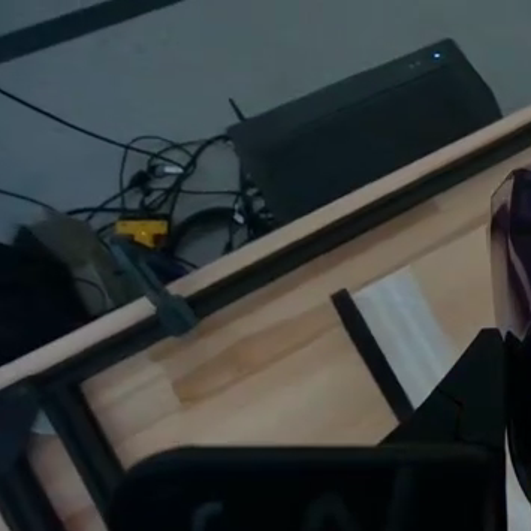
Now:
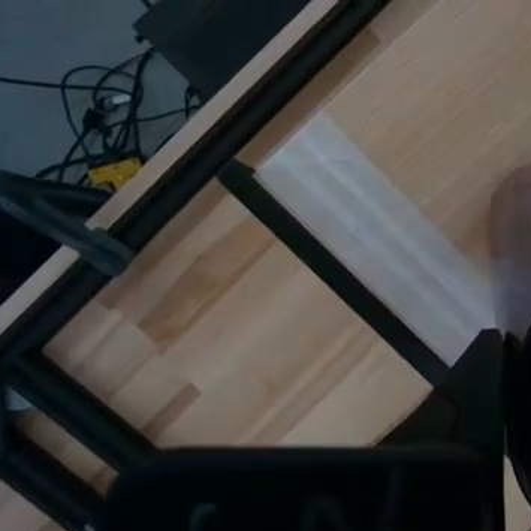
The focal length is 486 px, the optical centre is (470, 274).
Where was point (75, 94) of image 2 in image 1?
[134, 156]
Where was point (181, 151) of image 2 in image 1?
[265, 252]
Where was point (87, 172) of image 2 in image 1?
[115, 221]
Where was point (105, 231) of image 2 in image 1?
[183, 297]
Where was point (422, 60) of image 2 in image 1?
[485, 250]
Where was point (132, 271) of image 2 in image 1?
[190, 335]
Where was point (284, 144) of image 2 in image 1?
[375, 282]
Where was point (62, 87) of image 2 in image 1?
[126, 147]
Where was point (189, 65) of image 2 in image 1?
[261, 172]
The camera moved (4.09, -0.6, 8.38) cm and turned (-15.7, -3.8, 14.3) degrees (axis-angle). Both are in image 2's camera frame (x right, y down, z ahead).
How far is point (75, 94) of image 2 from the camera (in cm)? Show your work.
Same point in image 1: (134, 156)
Lens distortion: too large to triangulate
Depth by eye ≈ 111.3 cm
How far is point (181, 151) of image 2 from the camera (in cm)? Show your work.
Same point in image 1: (265, 252)
Lens distortion: small
Corrected for the turn = (265, 252) rotated by (15.7, 3.8, -14.3) degrees = (279, 167)
Shift in x = 279 − 181 = 98 px
Pixels from centre = 279 − 470 = -191 px
Depth = (focal length × move right − pixels from centre × move ahead) ÷ shift = (486 × 4.09 − (-191) × 8.38) ÷ 98 = (1987.74 − (-1600.58)) ÷ 98 = 3588.32 ÷ 98 = 36.6 cm
